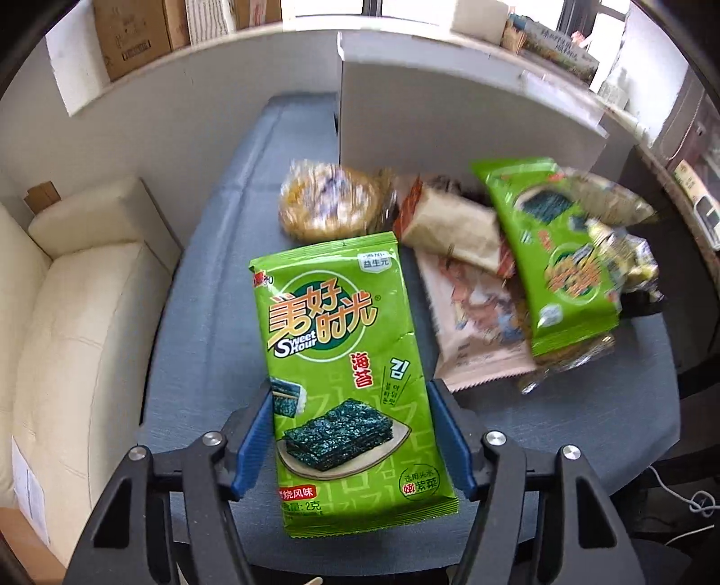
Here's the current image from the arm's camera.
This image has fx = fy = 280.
(1) Report the depth value at the spot at pixel (538, 170).
Solution: 16.6 cm
(2) which one is more distant the yellow round pack @ (329, 207) or the spot at pixel (365, 433)
Solution: The yellow round pack @ (329, 207)
(3) Where along the depth axis is the small green seaweed packet @ (333, 342), counting from the camera?
Solution: 11.1 cm
(4) What depth does the camera see the spot at pixel (224, 351) at?
Solution: 16.8 cm
(5) Would the spot at pixel (238, 232) be more than 30 cm from the camera in this shot? Return a boolean.
Solution: False
(6) Of the two, the spot at pixel (232, 203) and the spot at pixel (506, 386), which is closest to the camera?
Solution: The spot at pixel (506, 386)
